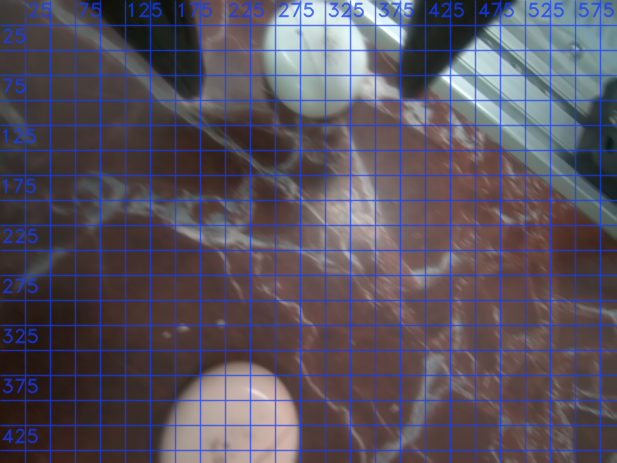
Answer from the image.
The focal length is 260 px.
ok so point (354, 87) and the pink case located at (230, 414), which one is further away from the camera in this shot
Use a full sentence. For point (354, 87) versus the pink case located at (230, 414), the deeper object is point (354, 87).
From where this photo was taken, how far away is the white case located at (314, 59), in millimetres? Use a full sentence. The white case located at (314, 59) has a depth from the camera of 115 mm.
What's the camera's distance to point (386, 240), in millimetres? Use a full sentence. The image puts point (386, 240) at a depth of 135 mm.
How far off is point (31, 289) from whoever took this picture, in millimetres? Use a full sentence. The range from the camera to point (31, 289) is 98 mm.
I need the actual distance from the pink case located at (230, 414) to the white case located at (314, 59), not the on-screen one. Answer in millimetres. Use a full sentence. The Euclidean distance from the pink case located at (230, 414) to the white case located at (314, 59) measures 136 mm.
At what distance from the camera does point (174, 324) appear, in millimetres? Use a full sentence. The camera is separated from point (174, 324) by 108 mm.
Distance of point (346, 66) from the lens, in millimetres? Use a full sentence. The camera sees point (346, 66) at a depth of 118 mm.
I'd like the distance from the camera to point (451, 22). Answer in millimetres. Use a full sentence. Point (451, 22) sits 66 mm from the camera.
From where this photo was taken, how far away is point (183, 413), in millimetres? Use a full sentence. The range from the camera to point (183, 413) is 89 mm.
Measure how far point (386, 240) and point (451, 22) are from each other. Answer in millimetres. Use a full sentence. The distance separating point (386, 240) and point (451, 22) is roughly 87 mm.
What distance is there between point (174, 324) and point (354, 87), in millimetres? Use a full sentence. A straight line from point (174, 324) to point (354, 87) would be 125 mm long.
